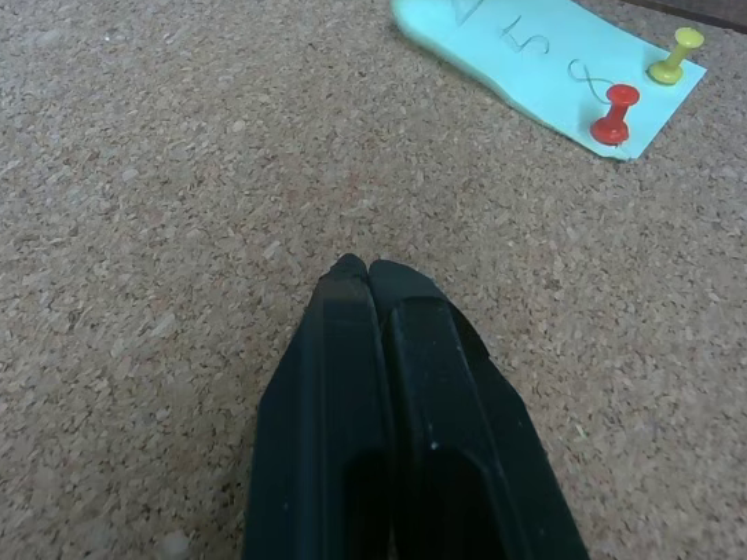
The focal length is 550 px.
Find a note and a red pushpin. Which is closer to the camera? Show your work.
Note: at (502, 26), depth: about 15.4 cm
Red pushpin: at (608, 130), depth: about 12.8 cm
Compare the depths: 12.8 < 15.4
Answer: red pushpin
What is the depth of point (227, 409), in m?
0.091
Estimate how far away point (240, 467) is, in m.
0.086
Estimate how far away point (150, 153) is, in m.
0.123
